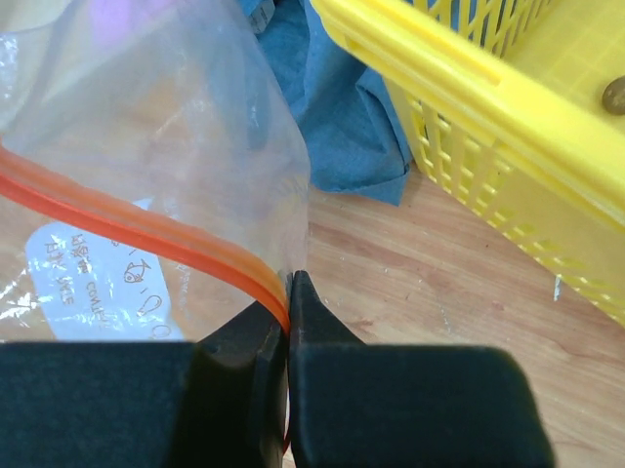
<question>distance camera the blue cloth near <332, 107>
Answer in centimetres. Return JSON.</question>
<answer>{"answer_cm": 30}</answer>
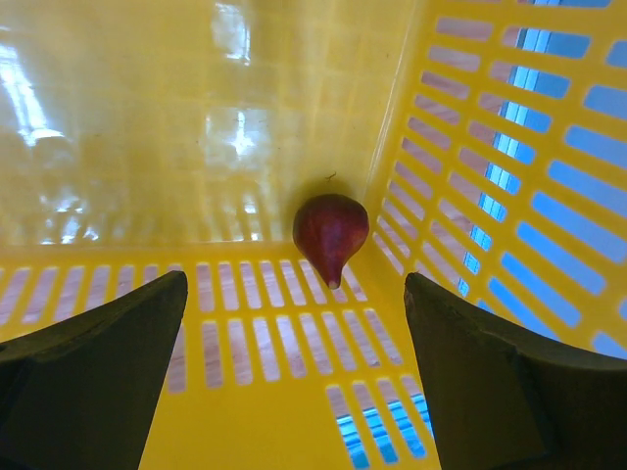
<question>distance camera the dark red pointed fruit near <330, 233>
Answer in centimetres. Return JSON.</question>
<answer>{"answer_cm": 24}</answer>
